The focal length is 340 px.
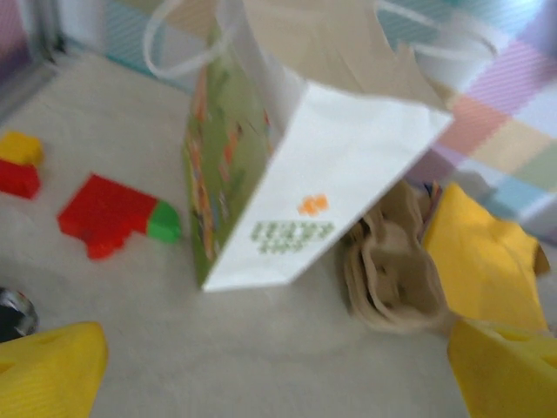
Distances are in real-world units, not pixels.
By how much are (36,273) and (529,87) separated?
644mm

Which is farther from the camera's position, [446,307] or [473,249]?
[473,249]

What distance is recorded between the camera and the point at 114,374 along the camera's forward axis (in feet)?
0.982

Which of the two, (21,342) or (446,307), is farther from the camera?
(446,307)

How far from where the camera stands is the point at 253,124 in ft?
0.773

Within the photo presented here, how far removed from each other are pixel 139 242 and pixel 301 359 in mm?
217

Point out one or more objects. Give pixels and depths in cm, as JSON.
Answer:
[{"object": "bag", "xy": [323, 174], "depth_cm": 23.8}]

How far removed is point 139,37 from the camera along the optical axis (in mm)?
513

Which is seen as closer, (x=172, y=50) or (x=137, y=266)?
(x=137, y=266)

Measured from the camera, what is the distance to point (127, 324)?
1.068ft

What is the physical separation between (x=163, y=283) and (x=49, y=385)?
0.298 metres

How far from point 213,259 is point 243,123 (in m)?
0.134

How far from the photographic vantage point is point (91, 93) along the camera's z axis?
1.545 ft

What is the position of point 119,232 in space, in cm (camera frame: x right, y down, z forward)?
(-15.5, 2.2, 34.3)

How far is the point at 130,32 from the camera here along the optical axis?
1.668 feet

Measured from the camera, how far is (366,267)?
36.7cm

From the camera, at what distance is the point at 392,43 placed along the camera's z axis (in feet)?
1.499

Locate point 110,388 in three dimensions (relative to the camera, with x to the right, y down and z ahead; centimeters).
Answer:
(-14.1, 15.4, 29.2)
